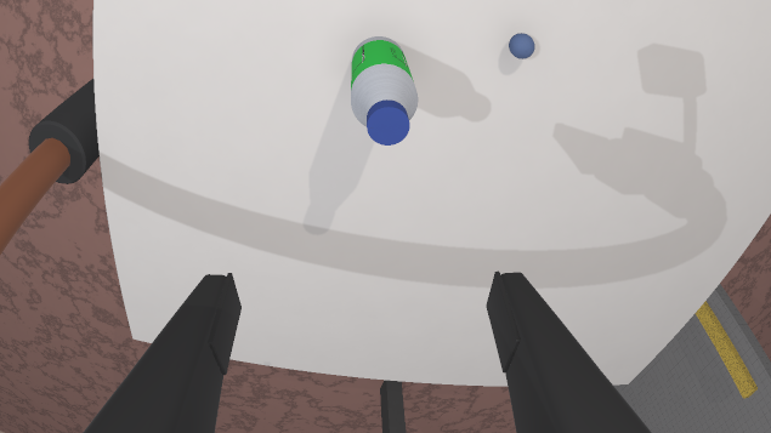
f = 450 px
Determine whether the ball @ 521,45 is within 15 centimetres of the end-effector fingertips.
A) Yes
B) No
B
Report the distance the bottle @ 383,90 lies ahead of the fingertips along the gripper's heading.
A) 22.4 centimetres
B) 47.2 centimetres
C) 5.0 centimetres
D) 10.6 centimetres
A
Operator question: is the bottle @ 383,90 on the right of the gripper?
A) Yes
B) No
A
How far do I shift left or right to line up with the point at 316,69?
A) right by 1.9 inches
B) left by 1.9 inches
B
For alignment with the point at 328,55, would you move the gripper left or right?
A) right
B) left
B
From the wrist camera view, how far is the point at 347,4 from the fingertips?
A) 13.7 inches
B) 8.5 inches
A
